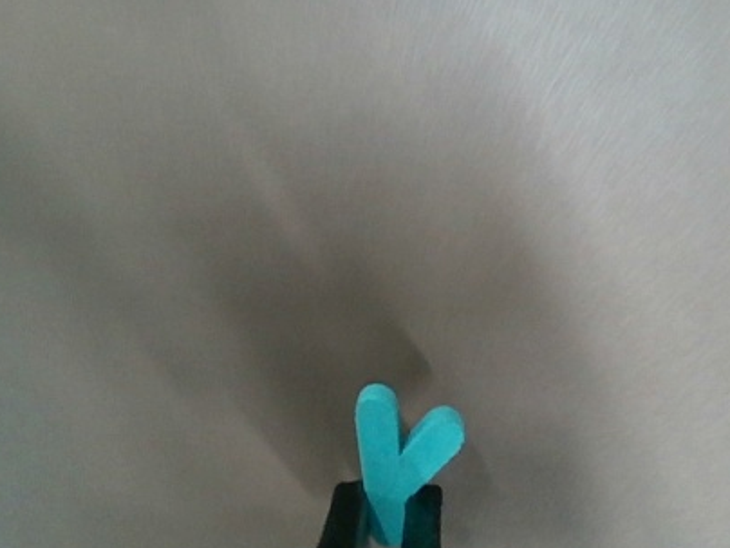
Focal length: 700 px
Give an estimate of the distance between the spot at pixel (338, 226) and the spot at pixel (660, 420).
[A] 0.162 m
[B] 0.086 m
B

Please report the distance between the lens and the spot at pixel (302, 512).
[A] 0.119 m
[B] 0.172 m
B

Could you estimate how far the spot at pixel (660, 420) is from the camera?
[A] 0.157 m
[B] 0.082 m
A

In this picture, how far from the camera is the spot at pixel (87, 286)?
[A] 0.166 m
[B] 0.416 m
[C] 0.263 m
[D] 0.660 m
A

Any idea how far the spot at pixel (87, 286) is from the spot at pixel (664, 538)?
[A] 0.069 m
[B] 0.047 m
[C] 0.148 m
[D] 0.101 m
C

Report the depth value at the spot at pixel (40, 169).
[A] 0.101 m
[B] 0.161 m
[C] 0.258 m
B

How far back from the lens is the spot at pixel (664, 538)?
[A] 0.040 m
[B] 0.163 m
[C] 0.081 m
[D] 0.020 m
B

